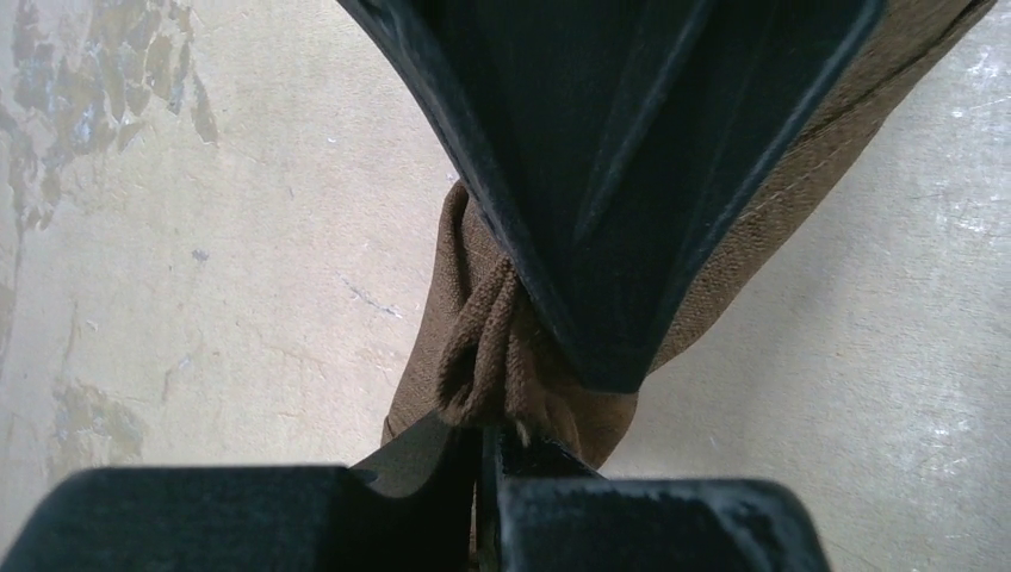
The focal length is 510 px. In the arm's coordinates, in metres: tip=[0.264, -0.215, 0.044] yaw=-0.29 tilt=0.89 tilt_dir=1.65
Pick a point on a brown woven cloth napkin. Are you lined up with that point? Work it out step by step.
Brown woven cloth napkin: at (489, 374)
Going straight down, the gripper lands at: (529, 361)
Error right in the picture ≈ 0.024 m, after correcting for the viewing angle (in raw pixels, the point is left of the landing spot)
Error up in the picture ≈ 0.011 m, after correcting for the viewing angle (in raw pixels, the point is below the landing spot)
Picture right, in the arm's axes = (cos(yaw), sin(yaw)) = (cos(-0.29), sin(-0.29)) = (0.958, -0.286)
Picture up, in the arm's axes = (-sin(yaw), cos(yaw)) = (0.286, 0.958)
Move = error right × picture right + error up × picture up = 0.024 × (0.958, -0.286) + 0.011 × (0.286, 0.958) = (0.026, 0.004) m
Goal = tip + move = (0.264, -0.215) + (0.026, 0.004) = (0.290, -0.211) m
Length of the move = √(0.026² + 0.004²) = 0.026 m
Lined up (within 0.02 m)? 0.026 ≥ 0.02, so no
